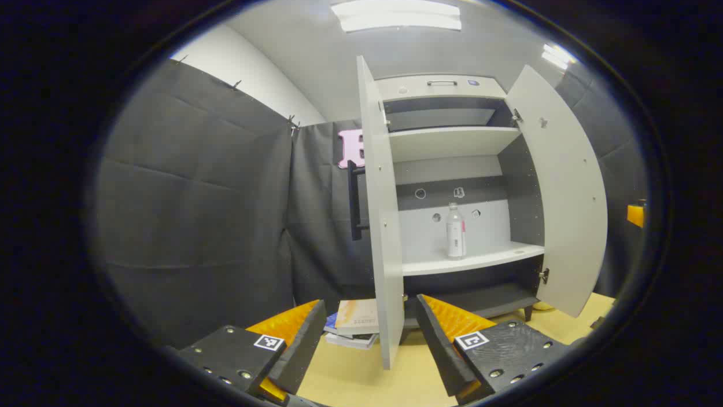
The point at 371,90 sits 0.360 m from the camera.
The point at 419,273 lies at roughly 0.464 m from the camera.
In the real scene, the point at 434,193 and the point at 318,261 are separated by 0.754 m, point to point.
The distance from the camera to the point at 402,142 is 0.625 m.
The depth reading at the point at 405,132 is 0.574 m.
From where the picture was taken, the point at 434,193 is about 0.756 m away.
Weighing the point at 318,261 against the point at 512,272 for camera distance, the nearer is the point at 512,272.
